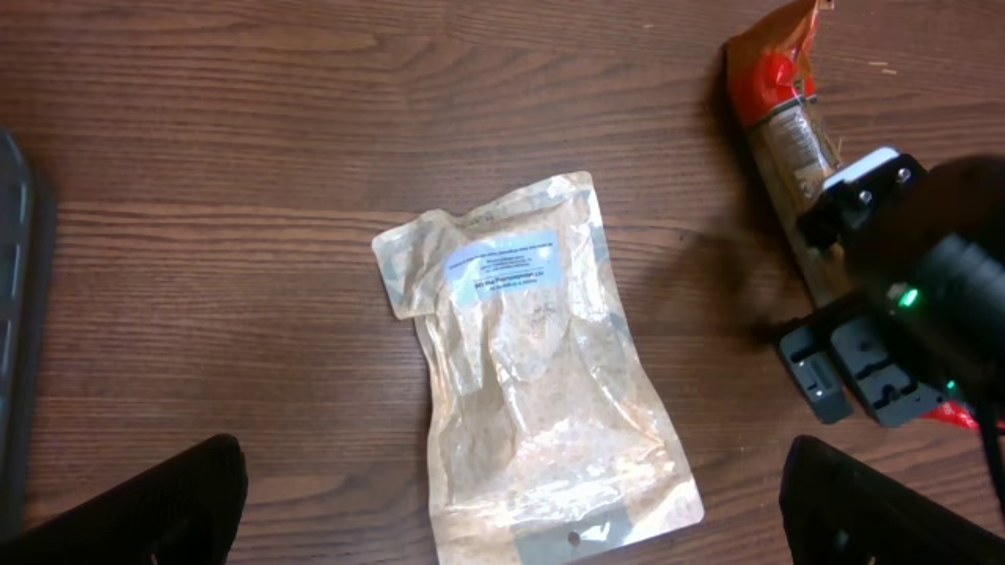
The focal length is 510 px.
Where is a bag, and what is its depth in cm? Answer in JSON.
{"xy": [562, 481], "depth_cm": 29.7}
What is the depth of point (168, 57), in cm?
31.5
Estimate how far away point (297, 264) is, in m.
0.315
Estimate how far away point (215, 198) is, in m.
0.310
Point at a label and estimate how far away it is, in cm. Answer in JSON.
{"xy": [511, 264], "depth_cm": 30.8}
